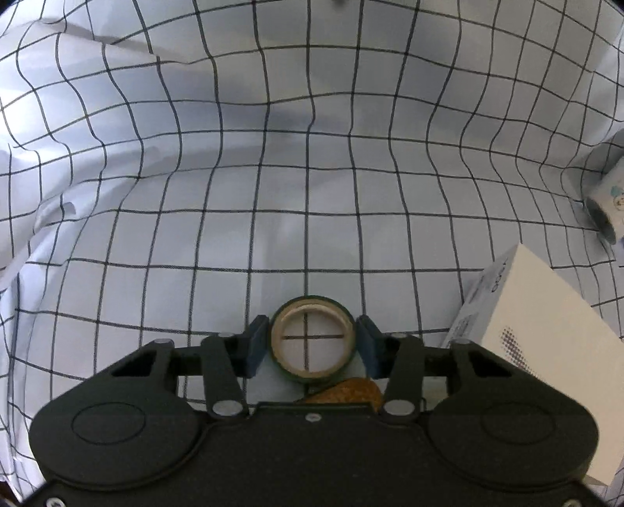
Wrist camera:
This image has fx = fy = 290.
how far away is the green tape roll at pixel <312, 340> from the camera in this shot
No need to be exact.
6 in
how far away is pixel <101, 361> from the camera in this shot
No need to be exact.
5 in
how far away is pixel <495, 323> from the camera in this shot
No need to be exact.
4 in
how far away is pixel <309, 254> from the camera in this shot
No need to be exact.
7 in
